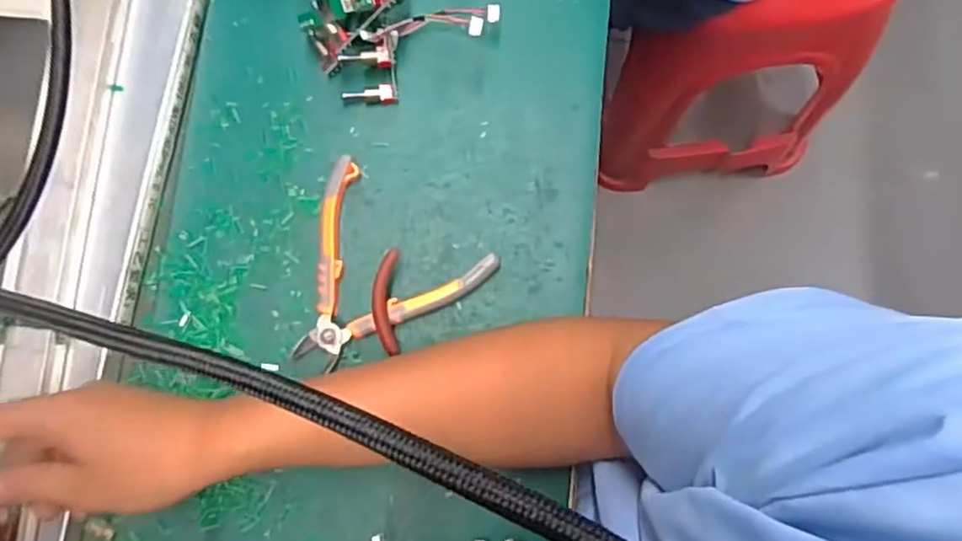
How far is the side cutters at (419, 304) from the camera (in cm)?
47.5
